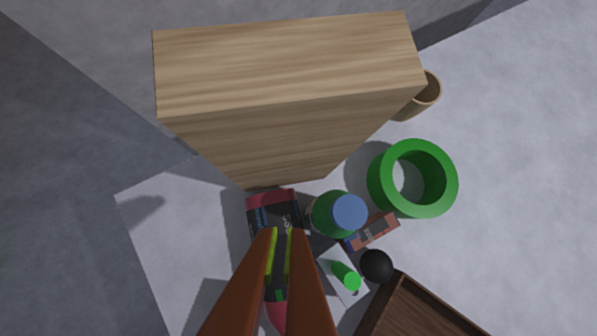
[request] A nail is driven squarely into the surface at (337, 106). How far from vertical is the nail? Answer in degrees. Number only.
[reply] 90
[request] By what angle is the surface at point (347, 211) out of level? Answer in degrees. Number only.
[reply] 0
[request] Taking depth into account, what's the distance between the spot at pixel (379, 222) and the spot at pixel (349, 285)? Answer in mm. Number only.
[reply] 97
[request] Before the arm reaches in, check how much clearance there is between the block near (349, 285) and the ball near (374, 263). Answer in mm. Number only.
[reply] 7
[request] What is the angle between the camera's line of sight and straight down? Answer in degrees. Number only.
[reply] 14
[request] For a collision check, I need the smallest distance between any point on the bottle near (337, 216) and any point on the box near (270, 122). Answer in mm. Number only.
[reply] 27
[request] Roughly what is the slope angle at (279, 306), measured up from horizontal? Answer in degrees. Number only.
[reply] 25
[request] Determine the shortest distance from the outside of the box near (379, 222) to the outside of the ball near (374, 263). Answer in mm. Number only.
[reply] 13
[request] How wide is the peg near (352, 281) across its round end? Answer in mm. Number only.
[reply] 17
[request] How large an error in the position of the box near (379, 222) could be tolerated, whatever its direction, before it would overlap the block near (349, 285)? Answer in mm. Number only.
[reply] 4
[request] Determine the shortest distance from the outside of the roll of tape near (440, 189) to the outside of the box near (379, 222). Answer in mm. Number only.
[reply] 6
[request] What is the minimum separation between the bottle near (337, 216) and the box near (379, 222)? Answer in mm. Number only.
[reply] 10
